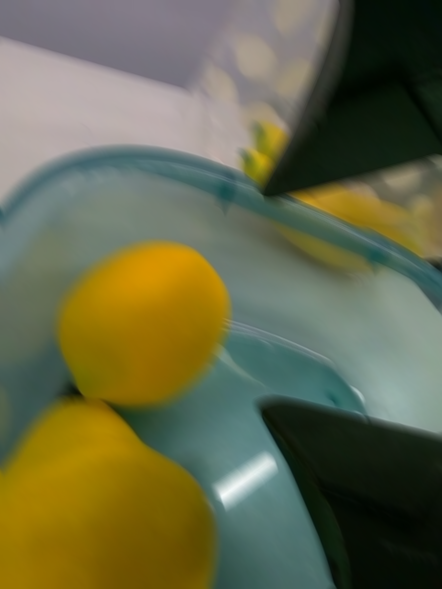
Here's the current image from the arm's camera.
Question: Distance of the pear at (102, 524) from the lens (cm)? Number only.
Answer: 8.3

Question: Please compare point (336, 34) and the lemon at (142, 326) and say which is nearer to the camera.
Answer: point (336, 34)

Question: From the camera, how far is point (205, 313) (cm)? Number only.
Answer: 15.4

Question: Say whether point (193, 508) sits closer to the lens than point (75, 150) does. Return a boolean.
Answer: true

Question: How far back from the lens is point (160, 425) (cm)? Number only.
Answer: 17.3

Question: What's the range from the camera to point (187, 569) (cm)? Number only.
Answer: 9.0

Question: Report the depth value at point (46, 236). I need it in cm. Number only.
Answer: 21.6

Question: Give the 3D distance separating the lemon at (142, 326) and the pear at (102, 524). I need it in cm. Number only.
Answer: 6.7

